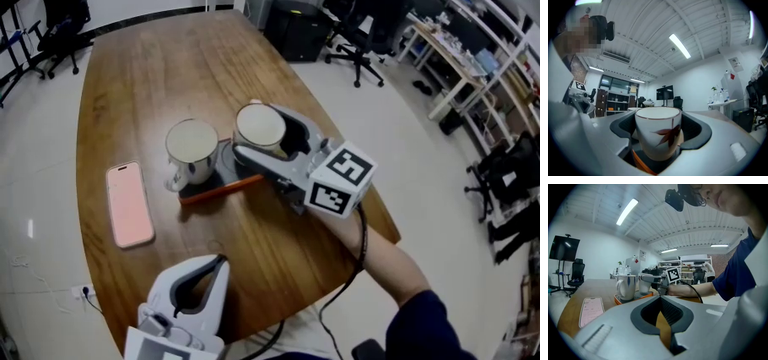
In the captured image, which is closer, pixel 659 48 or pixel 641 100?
pixel 659 48

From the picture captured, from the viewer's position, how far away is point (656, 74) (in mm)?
3996

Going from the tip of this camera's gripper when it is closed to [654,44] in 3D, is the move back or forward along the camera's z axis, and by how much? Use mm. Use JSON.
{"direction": "forward", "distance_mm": 1639}

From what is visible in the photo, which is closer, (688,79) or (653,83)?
(688,79)

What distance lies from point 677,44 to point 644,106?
3.40m

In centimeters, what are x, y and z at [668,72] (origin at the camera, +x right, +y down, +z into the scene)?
(67.3, -105.3, 364.0)

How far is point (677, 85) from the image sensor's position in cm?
283.0

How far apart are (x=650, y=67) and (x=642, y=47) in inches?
60.29

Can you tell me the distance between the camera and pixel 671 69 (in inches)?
117.86

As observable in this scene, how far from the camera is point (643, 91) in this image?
4.86m

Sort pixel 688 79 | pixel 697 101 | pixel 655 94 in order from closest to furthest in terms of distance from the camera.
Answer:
pixel 697 101 → pixel 688 79 → pixel 655 94

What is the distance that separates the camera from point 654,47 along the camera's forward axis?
1903mm

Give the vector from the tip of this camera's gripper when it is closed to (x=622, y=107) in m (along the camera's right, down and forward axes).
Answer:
(-1.458, 0.794, 1.625)

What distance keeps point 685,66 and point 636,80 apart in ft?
12.69

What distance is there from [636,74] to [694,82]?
4.06 meters

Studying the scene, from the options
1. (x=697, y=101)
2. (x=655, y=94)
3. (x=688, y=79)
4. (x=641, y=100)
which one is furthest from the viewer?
(x=655, y=94)

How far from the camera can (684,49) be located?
4.847ft

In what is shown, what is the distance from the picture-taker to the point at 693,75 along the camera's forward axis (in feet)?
7.50

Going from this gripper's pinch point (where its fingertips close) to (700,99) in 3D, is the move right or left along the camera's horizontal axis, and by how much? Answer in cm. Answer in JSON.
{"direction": "right", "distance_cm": 178.7}

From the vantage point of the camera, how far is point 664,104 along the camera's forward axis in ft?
10.08

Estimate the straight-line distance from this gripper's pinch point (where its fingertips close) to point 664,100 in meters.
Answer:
3.20

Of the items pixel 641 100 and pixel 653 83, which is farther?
pixel 653 83

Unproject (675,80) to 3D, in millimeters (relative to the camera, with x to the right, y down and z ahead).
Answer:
(989, -378, 3010)

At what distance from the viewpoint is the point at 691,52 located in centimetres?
193.6

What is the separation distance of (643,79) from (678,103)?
3.75 meters

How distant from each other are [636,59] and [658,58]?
4.089ft

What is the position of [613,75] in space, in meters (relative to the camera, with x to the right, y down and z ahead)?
(-3.941, -0.997, 3.612)
